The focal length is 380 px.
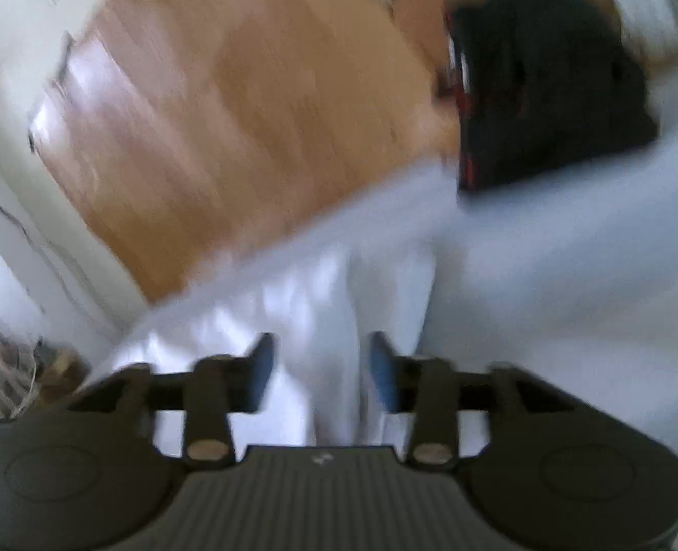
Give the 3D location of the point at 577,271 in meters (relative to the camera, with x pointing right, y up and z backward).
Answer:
(0.142, 0.000, -0.193)

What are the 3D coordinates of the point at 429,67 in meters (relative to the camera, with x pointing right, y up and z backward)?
(0.135, 0.296, -0.475)

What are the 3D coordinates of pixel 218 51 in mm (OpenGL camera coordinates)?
(-190, 354, -503)

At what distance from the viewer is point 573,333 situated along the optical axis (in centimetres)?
16.6

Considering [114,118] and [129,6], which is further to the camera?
[114,118]

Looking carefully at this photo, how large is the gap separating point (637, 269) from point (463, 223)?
172mm

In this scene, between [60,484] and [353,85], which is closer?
[60,484]

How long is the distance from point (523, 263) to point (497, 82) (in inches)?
5.85

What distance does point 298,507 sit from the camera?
4.5 centimetres

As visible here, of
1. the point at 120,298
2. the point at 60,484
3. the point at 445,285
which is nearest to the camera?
the point at 60,484

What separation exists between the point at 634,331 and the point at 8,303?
1168 mm

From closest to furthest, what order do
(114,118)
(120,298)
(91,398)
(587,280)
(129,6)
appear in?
1. (91,398)
2. (587,280)
3. (129,6)
4. (114,118)
5. (120,298)

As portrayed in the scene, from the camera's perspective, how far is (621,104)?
0.659 feet

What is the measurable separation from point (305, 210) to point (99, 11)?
0.554m

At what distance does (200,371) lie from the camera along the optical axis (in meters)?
0.084

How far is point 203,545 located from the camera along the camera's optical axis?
0.037m

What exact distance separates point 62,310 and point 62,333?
0.057m

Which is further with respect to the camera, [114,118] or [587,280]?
[114,118]

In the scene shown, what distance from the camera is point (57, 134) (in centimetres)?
60.1

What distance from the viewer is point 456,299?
0.816ft

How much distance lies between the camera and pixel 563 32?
203mm

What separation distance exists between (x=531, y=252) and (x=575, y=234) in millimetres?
34

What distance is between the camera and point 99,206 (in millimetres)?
684
